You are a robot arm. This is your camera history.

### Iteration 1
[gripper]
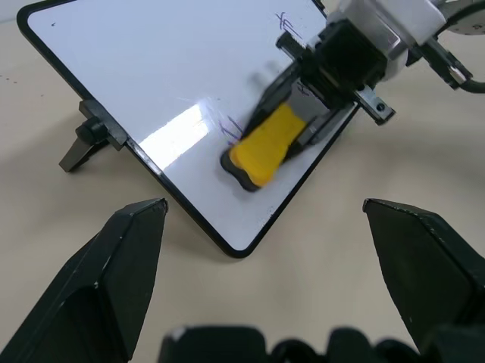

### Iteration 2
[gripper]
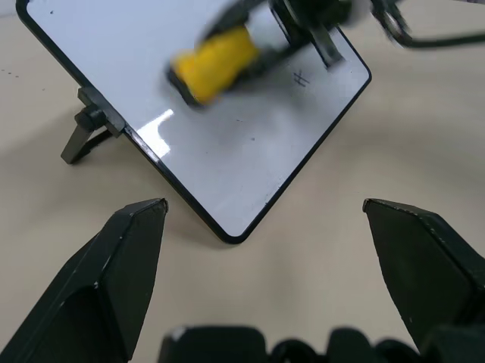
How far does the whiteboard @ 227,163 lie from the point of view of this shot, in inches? Maybe 8.2 inches.
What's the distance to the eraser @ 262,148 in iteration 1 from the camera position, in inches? 8.0 inches, roughly.
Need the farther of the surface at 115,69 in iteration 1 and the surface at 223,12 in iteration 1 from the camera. The surface at 223,12 in iteration 1 lies farther out.
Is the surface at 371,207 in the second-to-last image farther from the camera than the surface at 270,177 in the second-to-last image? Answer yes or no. No.
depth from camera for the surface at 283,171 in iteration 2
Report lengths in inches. Close to 9.2 inches.
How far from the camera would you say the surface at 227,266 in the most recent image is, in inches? Maybe 7.5 inches.
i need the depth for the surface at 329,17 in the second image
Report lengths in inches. About 7.7 inches.
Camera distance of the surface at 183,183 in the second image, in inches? Looks like 7.4 inches.
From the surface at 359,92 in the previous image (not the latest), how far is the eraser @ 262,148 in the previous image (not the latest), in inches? 2.9 inches
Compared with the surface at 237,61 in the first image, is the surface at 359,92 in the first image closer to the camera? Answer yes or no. Yes.
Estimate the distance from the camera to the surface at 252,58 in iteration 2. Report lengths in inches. That's 8.4 inches.
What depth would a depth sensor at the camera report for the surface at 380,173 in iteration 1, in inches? Estimated at 9.8 inches.
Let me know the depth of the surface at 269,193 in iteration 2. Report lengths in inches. I'd estimate 8.7 inches.
